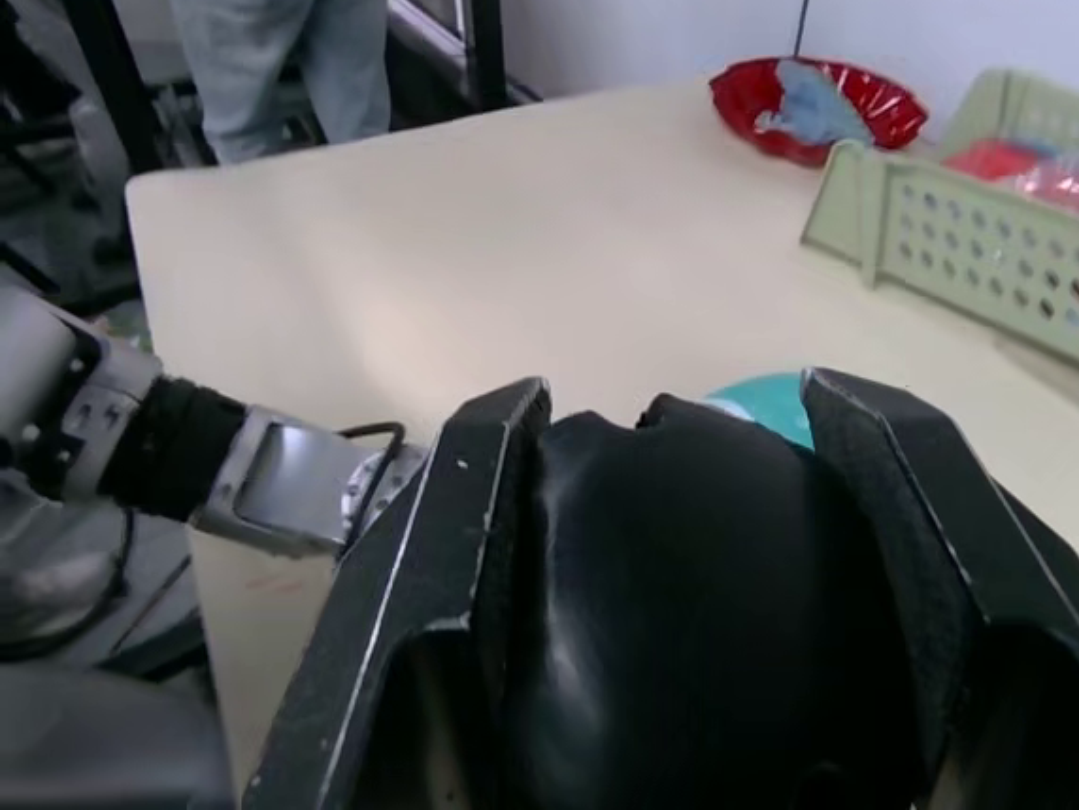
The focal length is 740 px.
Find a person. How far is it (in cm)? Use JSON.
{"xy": [283, 0], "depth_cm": 115.4}
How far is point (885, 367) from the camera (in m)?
0.537
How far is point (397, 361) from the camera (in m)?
0.537
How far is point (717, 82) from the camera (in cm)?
84.3
